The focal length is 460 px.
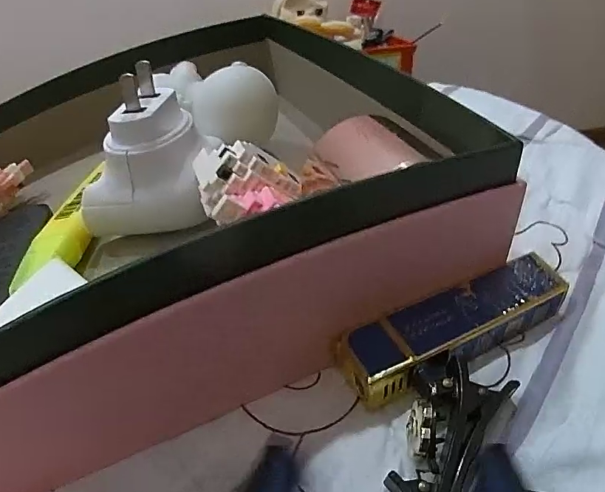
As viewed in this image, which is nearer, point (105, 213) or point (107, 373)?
point (107, 373)

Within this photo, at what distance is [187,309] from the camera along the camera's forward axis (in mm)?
100

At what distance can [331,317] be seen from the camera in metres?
0.123

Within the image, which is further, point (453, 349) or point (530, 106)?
point (530, 106)

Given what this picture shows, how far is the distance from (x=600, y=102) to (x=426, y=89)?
2.040 meters

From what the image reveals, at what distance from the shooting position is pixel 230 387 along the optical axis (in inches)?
4.73

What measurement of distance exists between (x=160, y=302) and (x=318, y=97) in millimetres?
176

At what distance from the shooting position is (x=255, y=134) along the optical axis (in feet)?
0.691

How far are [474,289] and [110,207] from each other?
140 millimetres

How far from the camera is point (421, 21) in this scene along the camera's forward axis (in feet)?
3.919

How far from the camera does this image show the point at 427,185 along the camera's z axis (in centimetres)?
11.3

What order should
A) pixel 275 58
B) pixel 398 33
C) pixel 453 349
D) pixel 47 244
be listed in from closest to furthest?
pixel 453 349 → pixel 47 244 → pixel 275 58 → pixel 398 33

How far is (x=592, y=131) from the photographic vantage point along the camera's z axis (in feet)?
5.672

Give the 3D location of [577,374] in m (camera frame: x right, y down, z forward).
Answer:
(0.086, 0.038, 0.120)

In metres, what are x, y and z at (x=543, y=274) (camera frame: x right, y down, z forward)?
(0.081, 0.007, 0.139)

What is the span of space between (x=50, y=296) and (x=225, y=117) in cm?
10.8

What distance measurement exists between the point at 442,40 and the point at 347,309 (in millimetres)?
1371

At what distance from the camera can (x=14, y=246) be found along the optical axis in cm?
18.7

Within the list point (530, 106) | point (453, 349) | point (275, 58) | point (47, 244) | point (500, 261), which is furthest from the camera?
point (530, 106)

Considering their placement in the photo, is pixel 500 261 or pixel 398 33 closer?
pixel 500 261

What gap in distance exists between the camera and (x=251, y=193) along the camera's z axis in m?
0.148

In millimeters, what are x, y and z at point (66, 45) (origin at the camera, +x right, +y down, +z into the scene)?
(-558, -488, 885)
